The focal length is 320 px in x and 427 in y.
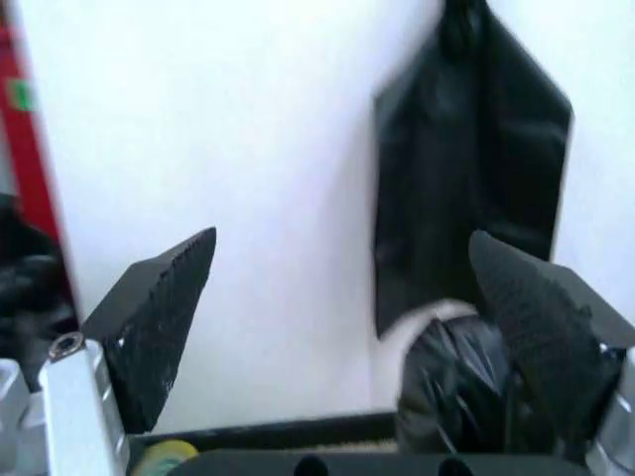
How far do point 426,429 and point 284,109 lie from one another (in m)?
0.351

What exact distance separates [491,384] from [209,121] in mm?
434

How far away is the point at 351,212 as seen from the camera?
50.6 centimetres

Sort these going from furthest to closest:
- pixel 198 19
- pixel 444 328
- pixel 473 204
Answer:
pixel 473 204
pixel 198 19
pixel 444 328

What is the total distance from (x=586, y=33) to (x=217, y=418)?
747mm

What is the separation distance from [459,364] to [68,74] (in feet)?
1.858

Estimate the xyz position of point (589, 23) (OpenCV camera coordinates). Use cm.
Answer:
(38.8, -22.9, 45.3)

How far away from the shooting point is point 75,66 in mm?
432

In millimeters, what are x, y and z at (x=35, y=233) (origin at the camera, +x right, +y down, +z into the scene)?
(-553, -9, 628)

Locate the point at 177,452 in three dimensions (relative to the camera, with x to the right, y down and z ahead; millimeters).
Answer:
(-213, 246, 491)

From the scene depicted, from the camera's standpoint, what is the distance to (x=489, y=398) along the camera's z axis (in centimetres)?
34.0

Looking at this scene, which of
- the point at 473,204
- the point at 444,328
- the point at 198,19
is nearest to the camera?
the point at 444,328

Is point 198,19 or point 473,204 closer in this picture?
point 198,19

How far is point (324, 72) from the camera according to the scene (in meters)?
0.453

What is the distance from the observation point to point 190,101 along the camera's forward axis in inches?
17.78

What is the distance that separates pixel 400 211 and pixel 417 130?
0.289ft

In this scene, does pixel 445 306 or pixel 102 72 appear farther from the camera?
pixel 445 306

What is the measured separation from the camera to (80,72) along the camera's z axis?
434 millimetres

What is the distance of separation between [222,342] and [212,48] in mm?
348

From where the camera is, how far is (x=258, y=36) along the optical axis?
1.430ft

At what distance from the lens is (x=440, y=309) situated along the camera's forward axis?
561 mm

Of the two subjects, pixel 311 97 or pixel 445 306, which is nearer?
pixel 311 97

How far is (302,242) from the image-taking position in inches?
20.20
